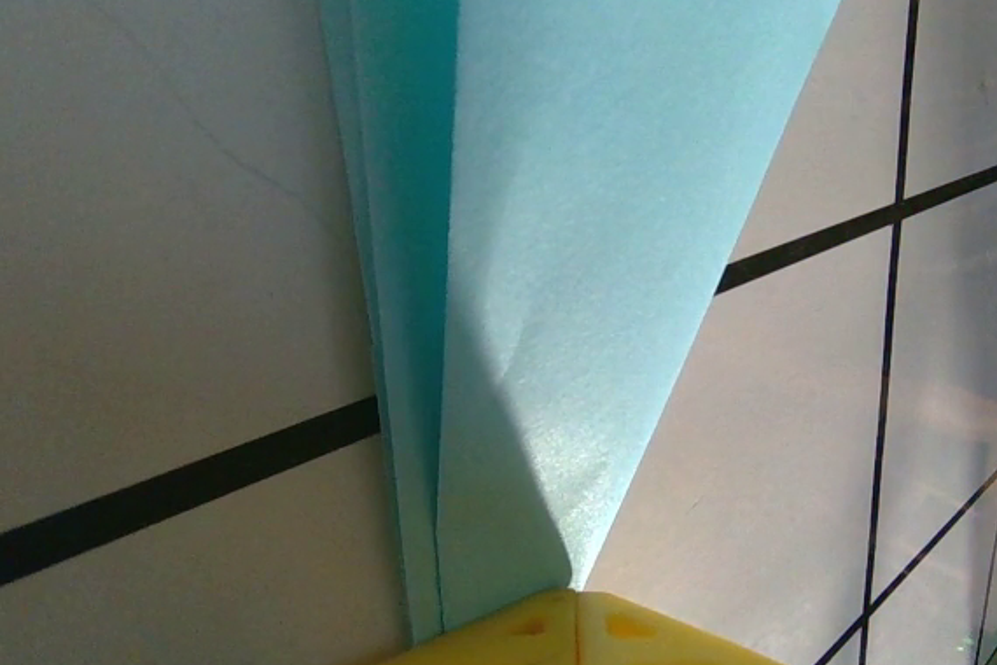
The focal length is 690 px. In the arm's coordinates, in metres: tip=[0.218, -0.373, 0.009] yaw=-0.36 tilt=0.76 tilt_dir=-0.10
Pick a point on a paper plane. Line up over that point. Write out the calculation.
Paper plane: pixel (578, 212)
Where the gripper would land: (556, 618)
Gap right in the picture ≈ 0.001 m
Gap up in the picture ≈ 0.055 m
Picture right, in the arm's axes = (cos(yaw), sin(yaw)) = (cos(-0.36), sin(-0.36)) = (0.936, -0.352)
Picture up, in the arm's axes = (-sin(yaw), cos(yaw)) = (0.352, 0.936)
Move = gap right × picture right + gap up × picture up = 0.001 × (0.936, -0.352) + 0.055 × (0.352, 0.936) = (0.020, 0.051) m
Target = tip + move = (0.218, -0.373) + (0.020, 0.051) = (0.238, -0.322) m
Length of the move = √(0.020² + 0.051²) = 0.055 m
Already lined up (within 0.02 m)? 0.055 ≥ 0.02, so no
